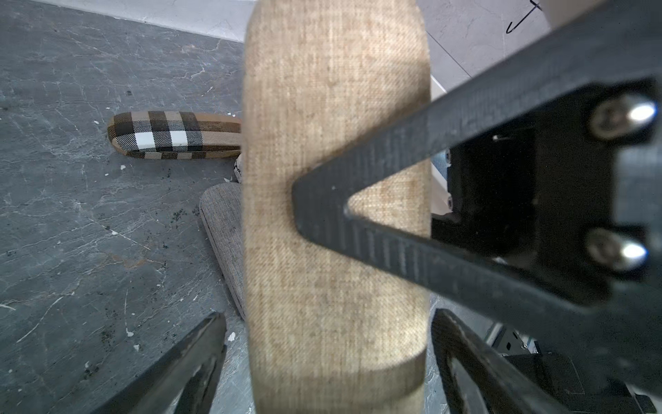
What depth does the camera see the tan case at column 331, row 304 at?
1. 6.9 cm 2. 3.6 cm 3. 1.9 cm

1

In image space from the wrist cam, does the gripper go up or down toward the tan case at column 331, row 304?
1. up 2. down

1

